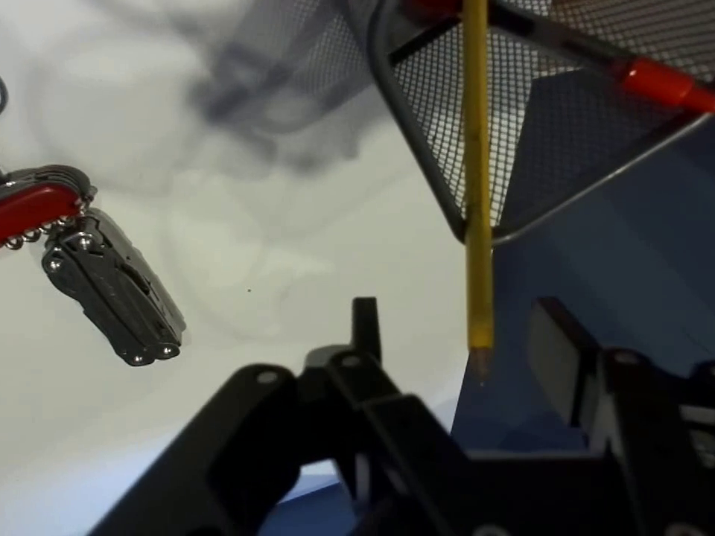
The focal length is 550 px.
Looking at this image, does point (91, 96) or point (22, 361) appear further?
point (22, 361)

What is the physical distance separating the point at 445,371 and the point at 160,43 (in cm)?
33.9

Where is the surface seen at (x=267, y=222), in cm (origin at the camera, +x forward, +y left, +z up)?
(29.1, 4.8, 2.4)

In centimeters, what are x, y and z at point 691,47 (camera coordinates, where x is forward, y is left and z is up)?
(14.8, -9.0, 6.0)

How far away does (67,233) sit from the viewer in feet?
0.789

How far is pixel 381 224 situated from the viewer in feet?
1.046

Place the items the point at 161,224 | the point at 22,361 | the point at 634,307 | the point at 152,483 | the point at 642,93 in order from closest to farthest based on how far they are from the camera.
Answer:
the point at 152,483 < the point at 642,93 < the point at 161,224 < the point at 22,361 < the point at 634,307

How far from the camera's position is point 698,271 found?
0.755m

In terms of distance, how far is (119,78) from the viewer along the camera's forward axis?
21.6 centimetres

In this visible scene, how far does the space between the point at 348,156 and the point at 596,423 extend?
7.55 inches

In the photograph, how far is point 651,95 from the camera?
149 mm

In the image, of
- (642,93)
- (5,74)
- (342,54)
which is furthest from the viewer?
(342,54)

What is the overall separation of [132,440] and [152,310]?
0.153 metres

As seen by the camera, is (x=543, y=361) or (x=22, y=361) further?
(x=22, y=361)

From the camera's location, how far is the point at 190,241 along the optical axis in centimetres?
28.3

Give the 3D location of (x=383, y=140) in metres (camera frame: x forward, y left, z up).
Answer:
(0.278, -0.013, 0.065)

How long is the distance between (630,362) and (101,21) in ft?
0.675

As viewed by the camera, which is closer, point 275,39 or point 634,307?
point 275,39

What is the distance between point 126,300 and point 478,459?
0.754 feet

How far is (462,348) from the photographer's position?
1.461ft

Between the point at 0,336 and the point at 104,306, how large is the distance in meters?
0.065

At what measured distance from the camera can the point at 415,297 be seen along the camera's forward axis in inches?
14.85

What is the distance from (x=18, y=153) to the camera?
223 millimetres
